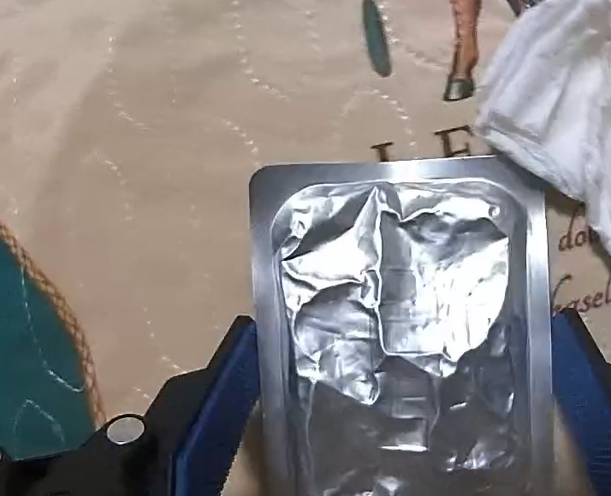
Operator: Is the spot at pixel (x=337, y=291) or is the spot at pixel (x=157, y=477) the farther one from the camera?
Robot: The spot at pixel (x=337, y=291)
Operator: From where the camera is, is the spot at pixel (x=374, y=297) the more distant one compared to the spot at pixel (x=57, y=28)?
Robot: Nope
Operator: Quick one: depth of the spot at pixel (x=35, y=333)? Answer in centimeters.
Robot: Roughly 13.9 centimetres
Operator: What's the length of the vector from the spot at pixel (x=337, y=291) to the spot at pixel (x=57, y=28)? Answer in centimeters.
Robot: Roughly 11.6 centimetres
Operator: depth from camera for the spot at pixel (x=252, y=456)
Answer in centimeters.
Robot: Roughly 12.9 centimetres
